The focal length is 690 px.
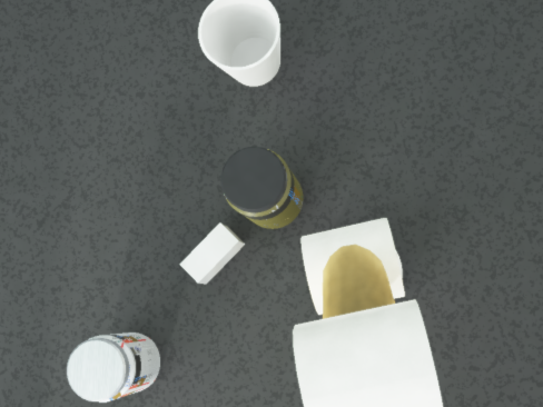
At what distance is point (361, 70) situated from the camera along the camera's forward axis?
83.9 centimetres

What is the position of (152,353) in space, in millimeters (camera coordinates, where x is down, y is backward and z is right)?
(174, -798, -137)

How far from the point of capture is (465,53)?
2.695ft

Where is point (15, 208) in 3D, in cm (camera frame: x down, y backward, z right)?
(0.7, -88.3, -32.4)

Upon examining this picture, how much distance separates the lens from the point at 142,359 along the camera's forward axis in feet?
2.494

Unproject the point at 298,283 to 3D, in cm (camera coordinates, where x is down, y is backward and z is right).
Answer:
(9.4, -81.2, 3.2)

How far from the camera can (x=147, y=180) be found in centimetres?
86.1

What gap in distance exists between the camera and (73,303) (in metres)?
0.852

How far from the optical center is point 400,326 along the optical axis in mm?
422

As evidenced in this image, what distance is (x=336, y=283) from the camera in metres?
0.544

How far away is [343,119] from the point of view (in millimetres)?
833

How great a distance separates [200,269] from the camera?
79.4 cm
